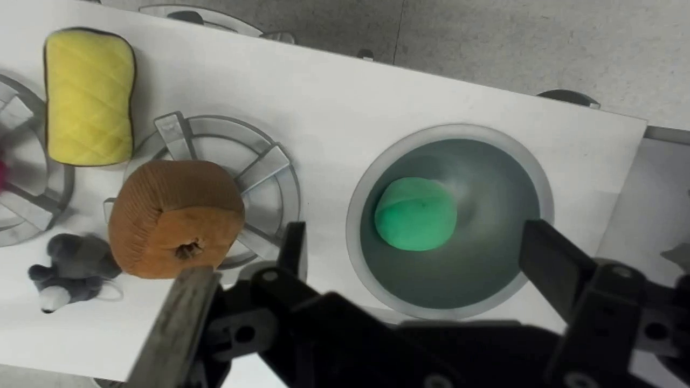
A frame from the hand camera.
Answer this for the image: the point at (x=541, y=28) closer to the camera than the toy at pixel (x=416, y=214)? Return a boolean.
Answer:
False
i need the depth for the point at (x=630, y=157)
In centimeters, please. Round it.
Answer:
30 cm
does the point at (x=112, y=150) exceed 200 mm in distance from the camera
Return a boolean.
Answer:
True
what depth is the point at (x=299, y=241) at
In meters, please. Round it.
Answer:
0.14 m
